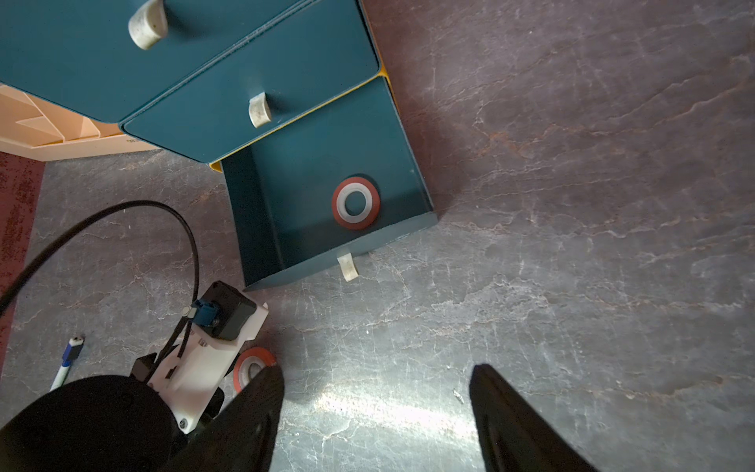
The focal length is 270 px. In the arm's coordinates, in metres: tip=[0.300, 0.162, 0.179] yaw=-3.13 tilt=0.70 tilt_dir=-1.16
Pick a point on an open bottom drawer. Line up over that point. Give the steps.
Open bottom drawer: at (258, 229)
Spot straight below the gripper: (429, 318)
Gap right in the picture ~ -0.178 m
Gap up in the picture ~ 0.083 m
Picture right, in the arm's axes = (cos(yaw), sin(yaw)) = (cos(-3.13), sin(-3.13)) = (-1.000, -0.012)
Picture up, in the arm's axes = (-sin(yaw), cos(yaw)) = (0.012, -1.000)
Move = gap right * picture right + gap up * picture up = -0.178 * (-1.000, -0.012) + 0.083 * (0.012, -1.000) = (0.179, -0.081) m
New position = tip + move = (0.300, 0.162) + (0.179, -0.081) = (0.479, 0.081) m
Distance to move = sqrt(0.179**2 + (-0.081)**2) = 0.196 m
Lined up to begin with (within 0.02 m)? 0.196 >= 0.02, so no
